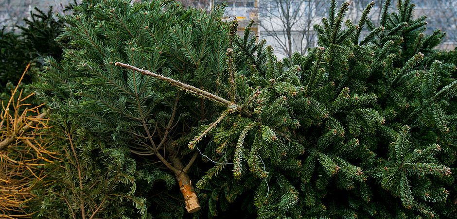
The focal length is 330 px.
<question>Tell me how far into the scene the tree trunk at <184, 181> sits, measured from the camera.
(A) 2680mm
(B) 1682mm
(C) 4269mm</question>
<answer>(B)</answer>
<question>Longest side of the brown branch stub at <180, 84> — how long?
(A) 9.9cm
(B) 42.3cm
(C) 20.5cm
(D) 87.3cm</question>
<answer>(B)</answer>
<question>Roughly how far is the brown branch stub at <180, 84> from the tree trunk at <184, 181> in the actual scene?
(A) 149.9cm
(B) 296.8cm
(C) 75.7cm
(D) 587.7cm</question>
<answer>(C)</answer>
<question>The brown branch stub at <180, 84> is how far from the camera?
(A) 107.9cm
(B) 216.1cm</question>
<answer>(A)</answer>
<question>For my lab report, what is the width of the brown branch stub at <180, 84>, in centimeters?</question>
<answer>1.8cm</answer>
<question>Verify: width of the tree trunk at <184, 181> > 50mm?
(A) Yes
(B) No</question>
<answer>(A)</answer>
